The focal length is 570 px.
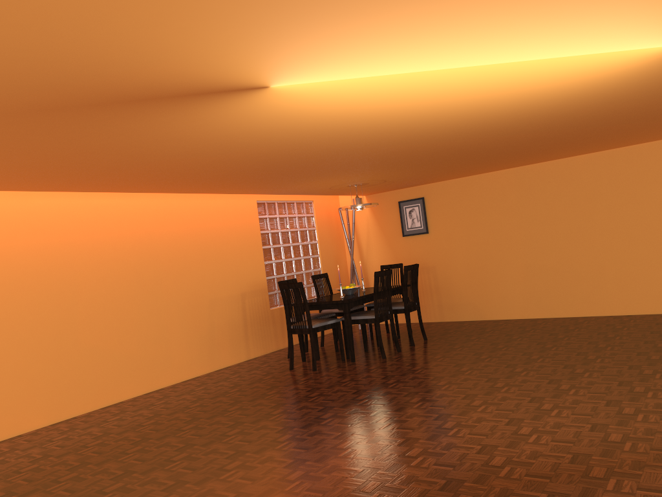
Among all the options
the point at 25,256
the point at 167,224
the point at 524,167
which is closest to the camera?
the point at 25,256

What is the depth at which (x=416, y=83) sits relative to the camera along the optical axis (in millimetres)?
2511

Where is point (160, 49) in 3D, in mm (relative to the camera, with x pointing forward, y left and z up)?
(1761, 525, 611)

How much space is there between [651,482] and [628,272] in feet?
13.6

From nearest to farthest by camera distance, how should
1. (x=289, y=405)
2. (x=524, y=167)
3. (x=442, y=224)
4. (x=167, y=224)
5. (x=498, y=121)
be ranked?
(x=498, y=121)
(x=289, y=405)
(x=167, y=224)
(x=524, y=167)
(x=442, y=224)

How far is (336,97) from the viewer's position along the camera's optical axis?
2564 millimetres

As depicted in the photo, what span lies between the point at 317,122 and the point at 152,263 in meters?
2.86

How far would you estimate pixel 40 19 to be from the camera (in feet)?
4.80

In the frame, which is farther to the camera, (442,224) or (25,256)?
(442,224)

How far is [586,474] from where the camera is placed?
92.3 inches

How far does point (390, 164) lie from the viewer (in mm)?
4913

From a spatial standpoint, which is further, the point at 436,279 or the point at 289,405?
the point at 436,279

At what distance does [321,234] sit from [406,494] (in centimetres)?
524

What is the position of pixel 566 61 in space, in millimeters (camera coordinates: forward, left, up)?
(2465, -1013, 802)

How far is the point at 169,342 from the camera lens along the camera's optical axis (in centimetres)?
532

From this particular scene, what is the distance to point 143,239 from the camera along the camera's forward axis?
5.21 meters

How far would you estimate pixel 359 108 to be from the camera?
2822 millimetres

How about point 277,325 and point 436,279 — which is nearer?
point 277,325

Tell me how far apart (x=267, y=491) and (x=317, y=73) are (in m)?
1.82

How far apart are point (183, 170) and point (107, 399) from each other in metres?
2.14

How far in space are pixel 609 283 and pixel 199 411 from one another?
4.35 meters

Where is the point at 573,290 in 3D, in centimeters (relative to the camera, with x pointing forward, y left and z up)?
(620, -262, -46)

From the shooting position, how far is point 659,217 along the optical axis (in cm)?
569
